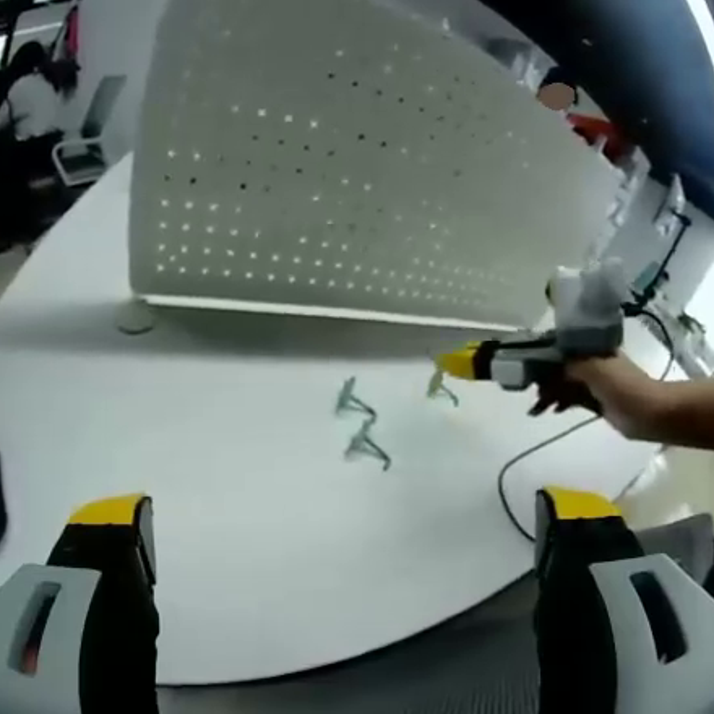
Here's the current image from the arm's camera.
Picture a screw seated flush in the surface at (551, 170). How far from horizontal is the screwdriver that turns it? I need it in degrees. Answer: 1
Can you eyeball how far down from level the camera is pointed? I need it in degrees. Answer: 39
